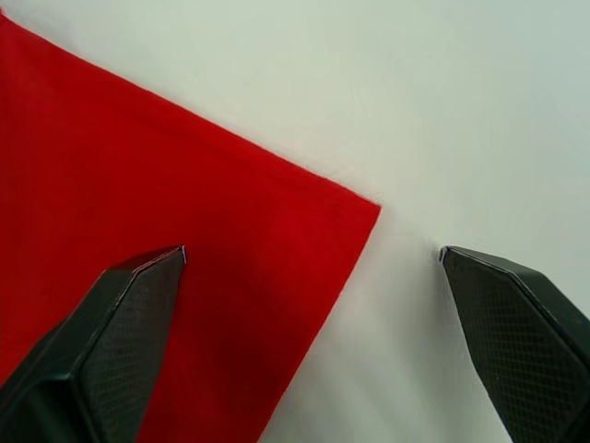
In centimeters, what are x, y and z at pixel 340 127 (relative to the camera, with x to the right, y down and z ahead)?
(1.4, -2.7, 10.7)

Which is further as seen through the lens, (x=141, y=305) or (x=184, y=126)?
(x=184, y=126)

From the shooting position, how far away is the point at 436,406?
0.326 ft

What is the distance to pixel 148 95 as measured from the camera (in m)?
0.111

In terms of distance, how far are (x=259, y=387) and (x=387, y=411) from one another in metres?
0.036

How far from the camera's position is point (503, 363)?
7.2cm

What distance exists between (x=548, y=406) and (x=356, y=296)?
0.163ft

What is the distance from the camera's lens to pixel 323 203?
104 millimetres

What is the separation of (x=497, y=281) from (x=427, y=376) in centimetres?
4.1

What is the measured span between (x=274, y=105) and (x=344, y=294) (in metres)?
0.059

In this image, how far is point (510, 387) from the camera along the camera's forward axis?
7.0 centimetres

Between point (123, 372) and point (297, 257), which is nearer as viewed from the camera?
point (123, 372)

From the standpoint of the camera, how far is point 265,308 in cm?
9.8

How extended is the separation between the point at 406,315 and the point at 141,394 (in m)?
0.070

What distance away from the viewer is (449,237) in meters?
0.104

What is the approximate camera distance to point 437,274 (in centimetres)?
10.4

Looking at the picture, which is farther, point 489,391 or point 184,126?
point 184,126

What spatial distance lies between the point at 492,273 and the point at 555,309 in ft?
0.049

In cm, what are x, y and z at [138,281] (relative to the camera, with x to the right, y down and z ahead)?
(-3.1, 1.2, 7.1)

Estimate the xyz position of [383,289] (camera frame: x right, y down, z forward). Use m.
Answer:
(0.025, 0.020, 0.102)

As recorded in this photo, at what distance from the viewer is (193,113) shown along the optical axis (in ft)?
0.357
